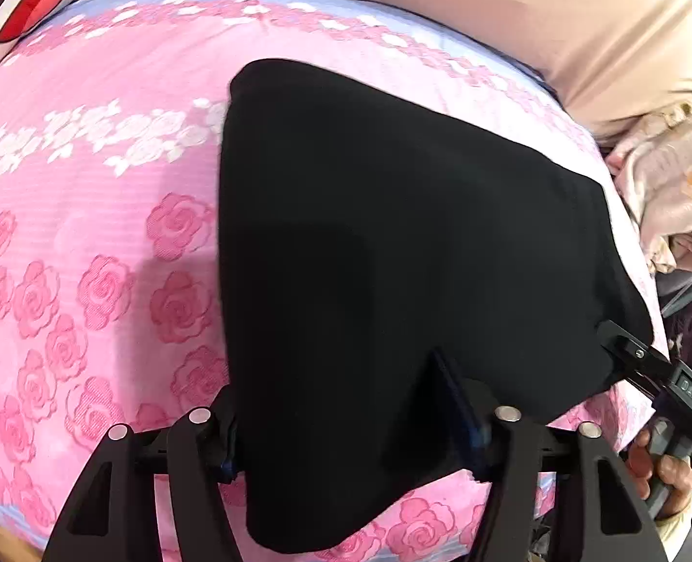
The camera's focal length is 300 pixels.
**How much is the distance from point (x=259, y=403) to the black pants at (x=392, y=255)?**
0.078 m

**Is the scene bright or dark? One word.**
Bright

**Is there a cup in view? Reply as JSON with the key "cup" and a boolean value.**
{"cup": false}

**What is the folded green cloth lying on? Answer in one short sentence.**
The folded cloth is black, not green, and it lies on a pink floral sheet.

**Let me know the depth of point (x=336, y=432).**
0.092 m

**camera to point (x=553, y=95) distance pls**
0.468 m

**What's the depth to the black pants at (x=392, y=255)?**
0.125 m

